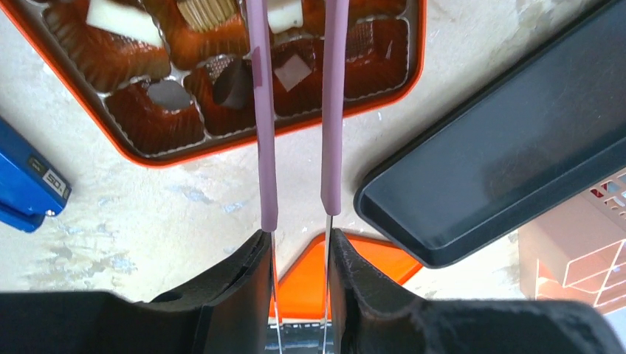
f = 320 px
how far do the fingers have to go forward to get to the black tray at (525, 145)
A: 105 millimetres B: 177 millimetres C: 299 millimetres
B
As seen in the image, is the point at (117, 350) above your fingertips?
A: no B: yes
A
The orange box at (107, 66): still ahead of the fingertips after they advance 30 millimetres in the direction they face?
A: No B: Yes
B
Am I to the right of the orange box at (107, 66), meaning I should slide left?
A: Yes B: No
A
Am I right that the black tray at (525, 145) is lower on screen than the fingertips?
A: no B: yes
A
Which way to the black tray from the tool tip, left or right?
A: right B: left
A
